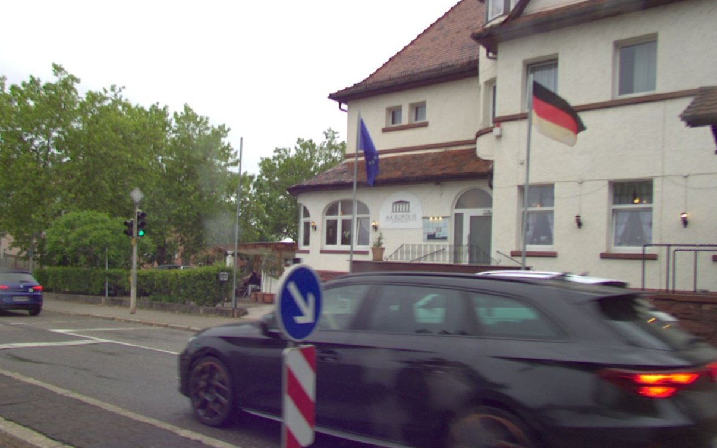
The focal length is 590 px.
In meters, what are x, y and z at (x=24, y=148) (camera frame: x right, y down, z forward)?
(-15.40, -3.42, 25.64)

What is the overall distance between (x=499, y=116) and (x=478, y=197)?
247 cm

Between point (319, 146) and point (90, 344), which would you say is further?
point (319, 146)

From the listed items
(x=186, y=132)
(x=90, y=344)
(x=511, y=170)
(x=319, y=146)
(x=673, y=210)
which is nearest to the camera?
(x=90, y=344)

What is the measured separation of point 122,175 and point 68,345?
24530mm

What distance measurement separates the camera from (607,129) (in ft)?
53.3

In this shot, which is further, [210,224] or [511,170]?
[210,224]

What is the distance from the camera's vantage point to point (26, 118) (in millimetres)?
28823

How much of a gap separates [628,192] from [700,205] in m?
1.75

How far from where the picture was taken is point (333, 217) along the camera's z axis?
2278 cm

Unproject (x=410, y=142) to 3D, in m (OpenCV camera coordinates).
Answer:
(1.84, -2.94, 22.65)

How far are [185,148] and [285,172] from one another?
19.7 meters

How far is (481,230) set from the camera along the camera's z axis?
18.8m

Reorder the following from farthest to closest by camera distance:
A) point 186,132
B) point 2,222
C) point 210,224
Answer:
1. point 186,132
2. point 210,224
3. point 2,222

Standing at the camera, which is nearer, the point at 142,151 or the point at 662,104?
the point at 662,104

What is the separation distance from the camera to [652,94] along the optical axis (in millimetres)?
16005

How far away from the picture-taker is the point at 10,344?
10.6 meters

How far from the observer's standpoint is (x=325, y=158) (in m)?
55.4

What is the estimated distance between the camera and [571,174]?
54.7 ft

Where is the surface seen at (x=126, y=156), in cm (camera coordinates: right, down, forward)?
(-1165, -332, 2870)

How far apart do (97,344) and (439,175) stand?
38.3ft

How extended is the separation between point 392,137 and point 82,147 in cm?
1674

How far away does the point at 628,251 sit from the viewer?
16.0 m
